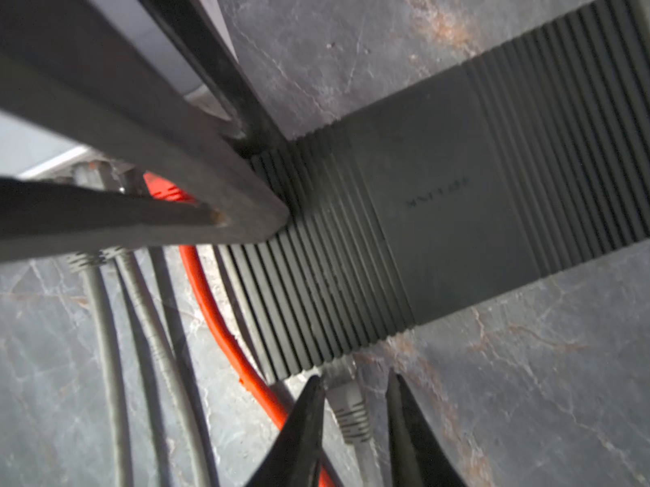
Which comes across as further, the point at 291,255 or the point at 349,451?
the point at 349,451

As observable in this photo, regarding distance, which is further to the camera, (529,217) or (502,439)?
(502,439)

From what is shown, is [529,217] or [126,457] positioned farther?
[126,457]

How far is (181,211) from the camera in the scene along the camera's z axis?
0.07 meters

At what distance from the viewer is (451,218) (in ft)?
0.26

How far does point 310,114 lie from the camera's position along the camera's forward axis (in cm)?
11.1

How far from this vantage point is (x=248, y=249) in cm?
8.8

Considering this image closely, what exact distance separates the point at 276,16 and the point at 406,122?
0.248 ft

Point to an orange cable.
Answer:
(213, 303)

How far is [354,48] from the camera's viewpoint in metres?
0.11

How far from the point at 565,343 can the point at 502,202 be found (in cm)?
6.6

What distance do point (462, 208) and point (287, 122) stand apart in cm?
7.6

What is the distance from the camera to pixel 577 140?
71 mm

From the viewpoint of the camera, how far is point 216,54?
0.07 metres

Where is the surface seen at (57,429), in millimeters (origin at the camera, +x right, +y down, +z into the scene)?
(-119, 78, 140)

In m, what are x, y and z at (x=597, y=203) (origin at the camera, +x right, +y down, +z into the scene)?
(0.079, -0.011, 0.071)

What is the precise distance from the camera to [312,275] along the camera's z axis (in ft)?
0.28

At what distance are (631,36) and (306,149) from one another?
0.10 metres

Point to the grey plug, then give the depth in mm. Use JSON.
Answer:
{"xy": [353, 416], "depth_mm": 96}
